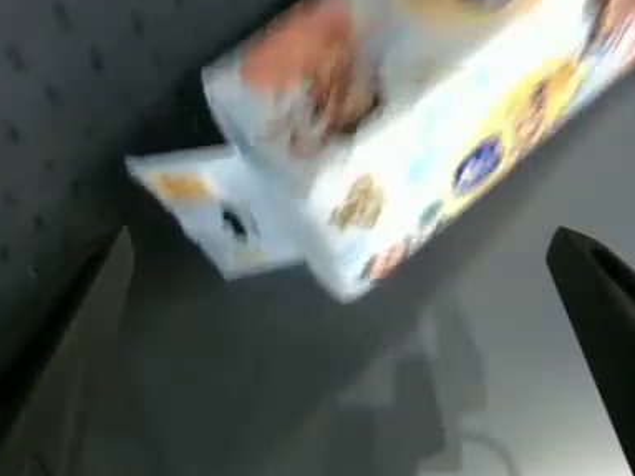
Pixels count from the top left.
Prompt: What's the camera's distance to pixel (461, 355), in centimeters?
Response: 25.6 centimeters

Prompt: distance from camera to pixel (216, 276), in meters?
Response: 0.305 meters

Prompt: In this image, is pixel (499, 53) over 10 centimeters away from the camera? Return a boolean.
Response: True

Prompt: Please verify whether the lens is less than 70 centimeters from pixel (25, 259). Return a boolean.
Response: True

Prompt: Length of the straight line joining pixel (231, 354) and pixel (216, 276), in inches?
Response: 1.8 inches

